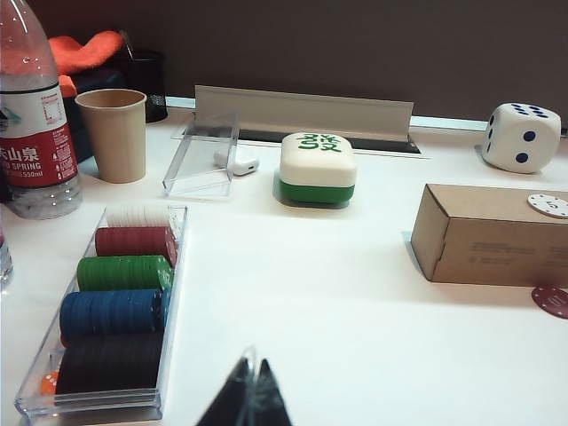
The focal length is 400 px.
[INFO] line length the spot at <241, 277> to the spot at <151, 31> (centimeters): 52
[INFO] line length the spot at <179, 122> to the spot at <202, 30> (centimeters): 15
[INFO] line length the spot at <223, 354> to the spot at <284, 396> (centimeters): 5
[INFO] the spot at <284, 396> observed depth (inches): 10
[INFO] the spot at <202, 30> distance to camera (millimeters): 669
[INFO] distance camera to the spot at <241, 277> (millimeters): 347
